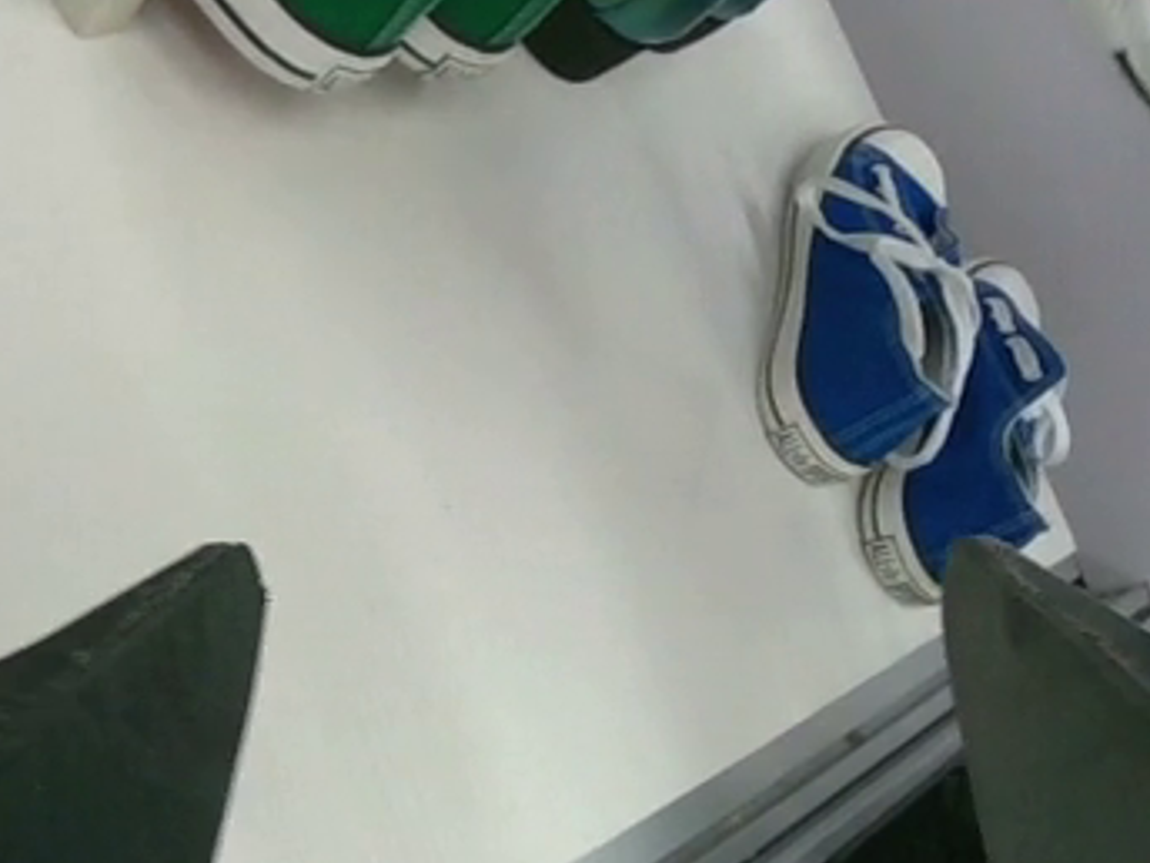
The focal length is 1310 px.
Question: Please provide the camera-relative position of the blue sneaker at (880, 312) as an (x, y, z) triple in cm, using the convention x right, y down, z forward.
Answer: (12.8, -4.1, 57.5)

